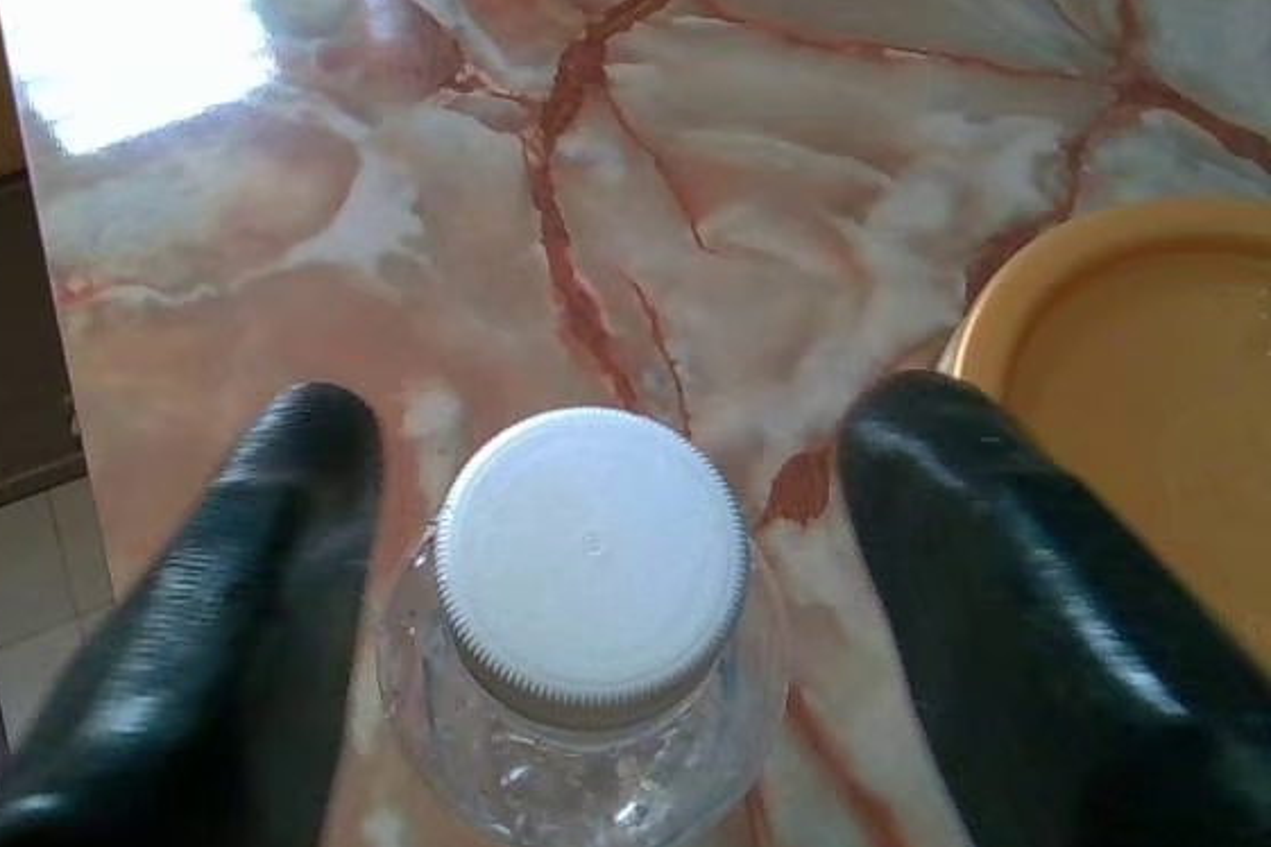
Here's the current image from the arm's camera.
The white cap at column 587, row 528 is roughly 3 cm across.
